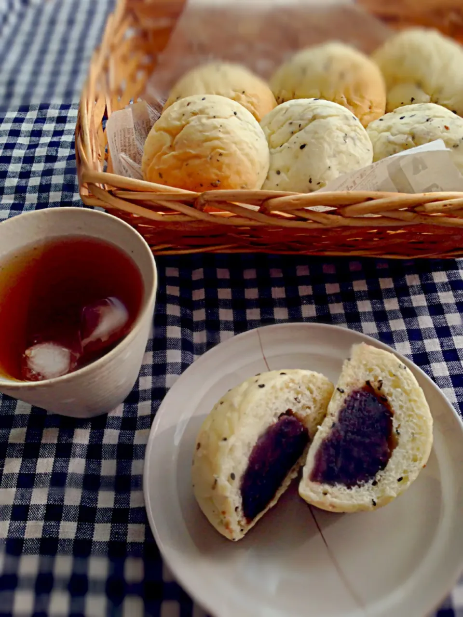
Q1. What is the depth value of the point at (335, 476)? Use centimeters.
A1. 32.7

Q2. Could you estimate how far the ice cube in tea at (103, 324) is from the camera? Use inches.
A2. 13.4

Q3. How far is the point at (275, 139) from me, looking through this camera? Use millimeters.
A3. 420

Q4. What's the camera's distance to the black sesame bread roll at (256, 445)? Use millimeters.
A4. 327

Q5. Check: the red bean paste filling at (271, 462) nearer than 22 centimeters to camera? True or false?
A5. False.

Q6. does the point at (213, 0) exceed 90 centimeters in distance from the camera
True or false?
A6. False.

